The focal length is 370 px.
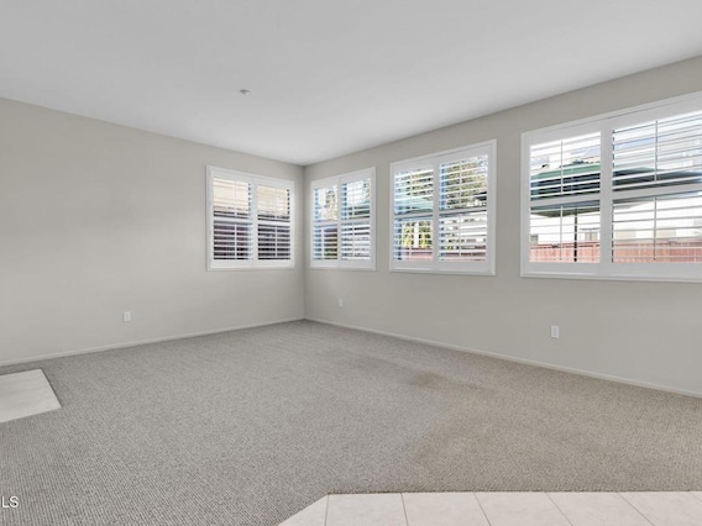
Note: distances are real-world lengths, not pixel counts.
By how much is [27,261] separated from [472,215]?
16.3 ft

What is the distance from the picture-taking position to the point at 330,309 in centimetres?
627

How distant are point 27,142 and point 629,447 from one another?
5958mm

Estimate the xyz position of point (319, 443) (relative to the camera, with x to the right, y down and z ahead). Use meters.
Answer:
(-0.19, 1.11, 2.29)

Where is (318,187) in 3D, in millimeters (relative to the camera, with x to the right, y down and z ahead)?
(-561, -1313, 6467)

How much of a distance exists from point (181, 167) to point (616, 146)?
5.14 meters

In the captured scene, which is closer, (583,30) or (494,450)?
(494,450)

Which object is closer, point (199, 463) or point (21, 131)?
point (199, 463)

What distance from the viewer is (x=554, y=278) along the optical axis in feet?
12.3

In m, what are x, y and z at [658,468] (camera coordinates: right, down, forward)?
(1.67, 1.12, 1.98)

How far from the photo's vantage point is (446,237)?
469cm

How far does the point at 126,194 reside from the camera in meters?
4.76

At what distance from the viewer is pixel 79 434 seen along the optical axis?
2.46 m

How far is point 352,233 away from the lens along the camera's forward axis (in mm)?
5908

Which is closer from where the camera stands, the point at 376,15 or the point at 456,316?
the point at 376,15

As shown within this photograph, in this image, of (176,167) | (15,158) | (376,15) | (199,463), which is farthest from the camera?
(176,167)

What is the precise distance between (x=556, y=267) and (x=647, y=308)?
0.81m

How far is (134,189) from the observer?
15.8 ft

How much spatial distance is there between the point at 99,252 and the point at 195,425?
3.06 m

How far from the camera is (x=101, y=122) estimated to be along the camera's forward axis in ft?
14.9

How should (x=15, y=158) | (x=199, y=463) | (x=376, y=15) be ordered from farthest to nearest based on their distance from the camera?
(x=15, y=158) → (x=376, y=15) → (x=199, y=463)

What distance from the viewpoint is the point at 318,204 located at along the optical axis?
21.3 feet

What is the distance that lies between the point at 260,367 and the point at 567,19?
3.92m
